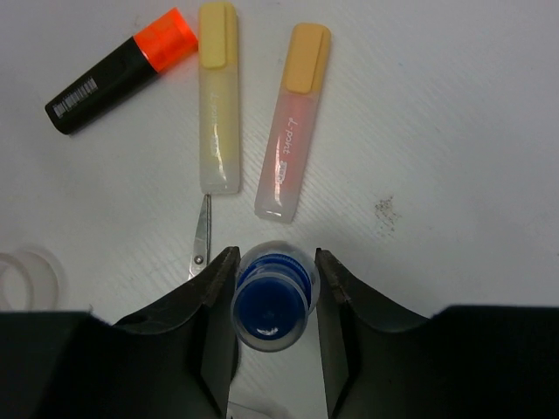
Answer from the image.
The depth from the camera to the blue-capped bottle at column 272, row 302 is 3.9 inches.
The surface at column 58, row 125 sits 8.4 inches from the camera.
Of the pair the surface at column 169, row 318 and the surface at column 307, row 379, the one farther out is the surface at column 307, row 379.
